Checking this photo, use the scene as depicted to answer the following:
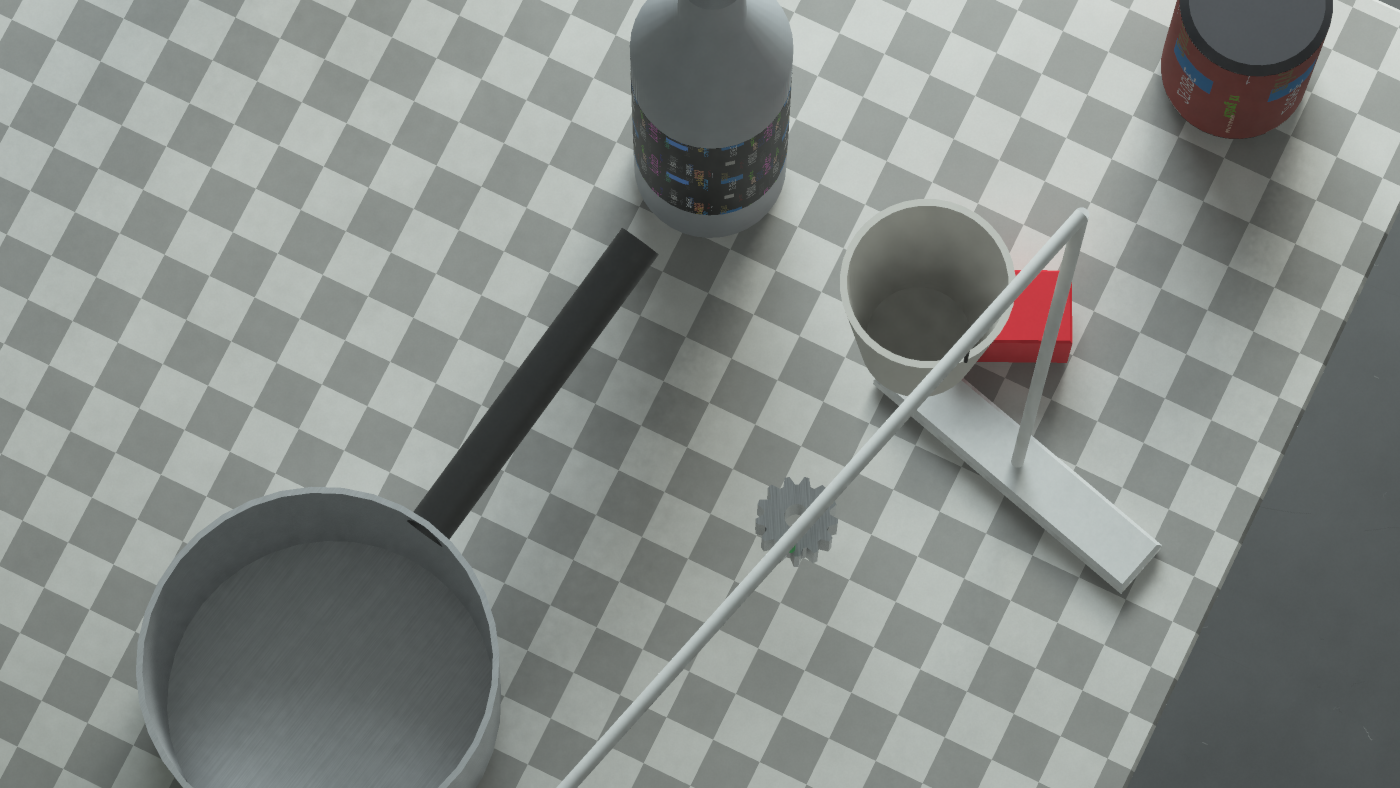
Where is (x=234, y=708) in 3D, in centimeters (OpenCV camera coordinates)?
(-22.6, 15.2, 248.1)

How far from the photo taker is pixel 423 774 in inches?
97.38

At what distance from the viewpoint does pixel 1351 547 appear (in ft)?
10.52

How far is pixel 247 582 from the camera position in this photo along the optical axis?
98.31 inches

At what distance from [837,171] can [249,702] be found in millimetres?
394

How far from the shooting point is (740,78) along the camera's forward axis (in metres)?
2.34

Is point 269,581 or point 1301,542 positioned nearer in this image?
point 269,581

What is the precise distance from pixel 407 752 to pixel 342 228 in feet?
0.88

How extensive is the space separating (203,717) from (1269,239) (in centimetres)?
57.7

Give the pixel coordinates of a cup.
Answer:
(922, 289)

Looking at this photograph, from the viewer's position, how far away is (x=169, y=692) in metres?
2.48

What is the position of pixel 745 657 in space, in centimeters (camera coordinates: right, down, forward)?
(2.2, 12.8, 249.2)

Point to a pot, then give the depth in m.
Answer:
[352,611], 2.494 m

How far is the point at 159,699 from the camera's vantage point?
245.3cm

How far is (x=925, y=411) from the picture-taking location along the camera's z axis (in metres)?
2.51

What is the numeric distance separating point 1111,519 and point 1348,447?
2.475 ft

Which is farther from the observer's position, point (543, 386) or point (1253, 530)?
point (1253, 530)

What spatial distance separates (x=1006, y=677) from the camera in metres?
2.49

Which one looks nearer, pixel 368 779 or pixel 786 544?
pixel 786 544
